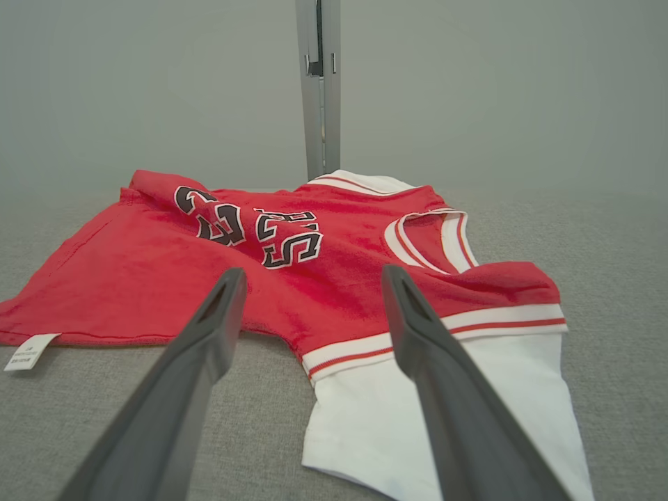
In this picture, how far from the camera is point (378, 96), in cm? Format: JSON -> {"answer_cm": 67.8}
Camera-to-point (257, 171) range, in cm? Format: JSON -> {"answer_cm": 75.8}
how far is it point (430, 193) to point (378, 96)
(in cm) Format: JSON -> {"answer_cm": 36.7}
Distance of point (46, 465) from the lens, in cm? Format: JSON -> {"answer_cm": 16.8}
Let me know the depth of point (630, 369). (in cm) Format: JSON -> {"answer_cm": 21.9}
